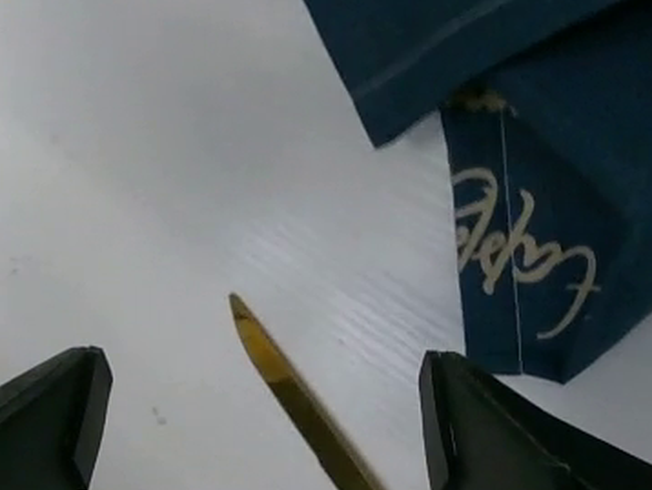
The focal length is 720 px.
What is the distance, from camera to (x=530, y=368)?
0.730 ft

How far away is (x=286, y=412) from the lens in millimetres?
280

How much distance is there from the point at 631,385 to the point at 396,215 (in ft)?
0.29

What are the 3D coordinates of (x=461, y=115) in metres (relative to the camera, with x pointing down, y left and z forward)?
(-0.040, -0.041, 0.224)

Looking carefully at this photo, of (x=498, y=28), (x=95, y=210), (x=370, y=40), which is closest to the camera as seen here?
(x=498, y=28)

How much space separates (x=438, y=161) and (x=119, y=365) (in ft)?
0.57

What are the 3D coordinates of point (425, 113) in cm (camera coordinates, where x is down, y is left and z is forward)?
(-3.7, -2.8, 20.6)

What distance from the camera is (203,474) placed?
307mm

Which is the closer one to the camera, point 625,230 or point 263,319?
point 625,230

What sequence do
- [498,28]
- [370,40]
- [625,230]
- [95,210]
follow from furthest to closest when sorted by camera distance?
[95,210], [370,40], [498,28], [625,230]

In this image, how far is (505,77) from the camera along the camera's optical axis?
0.19 m

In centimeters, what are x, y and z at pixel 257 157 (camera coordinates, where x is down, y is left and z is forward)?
(-3.2, 2.6, 26.7)

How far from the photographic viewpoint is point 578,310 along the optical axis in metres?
0.22

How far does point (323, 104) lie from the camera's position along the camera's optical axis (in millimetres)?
251

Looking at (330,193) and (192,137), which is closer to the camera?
(330,193)

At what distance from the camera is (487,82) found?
19.5cm

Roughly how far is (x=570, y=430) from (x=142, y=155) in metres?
0.23

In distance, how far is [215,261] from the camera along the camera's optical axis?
0.28m

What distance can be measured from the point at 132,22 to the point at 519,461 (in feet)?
0.80

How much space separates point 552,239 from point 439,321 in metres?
0.05

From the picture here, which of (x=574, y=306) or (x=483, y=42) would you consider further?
(x=574, y=306)

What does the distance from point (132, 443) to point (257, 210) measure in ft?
0.44

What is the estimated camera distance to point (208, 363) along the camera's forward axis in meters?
0.29
